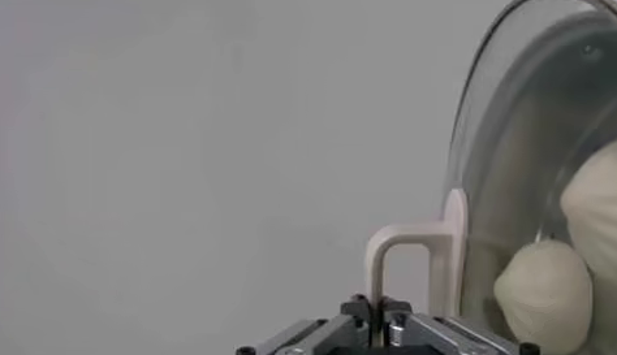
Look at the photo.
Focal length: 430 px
Which has the lower depth value, the surface at (607, 345) or the surface at (356, 204)? Answer: The surface at (607, 345) is closer.
Is the surface at (167, 223) less than 30 centimetres away from where the picture was taken? Answer: No.
Where along the depth axis is the surface at (218, 4), counting from the camera? Answer: Roughly 53.3 centimetres from the viewpoint.
Could you tell me how far apart the surface at (356, 204) and the surface at (607, 345) really are? Answer: Looks like 34.4 centimetres.
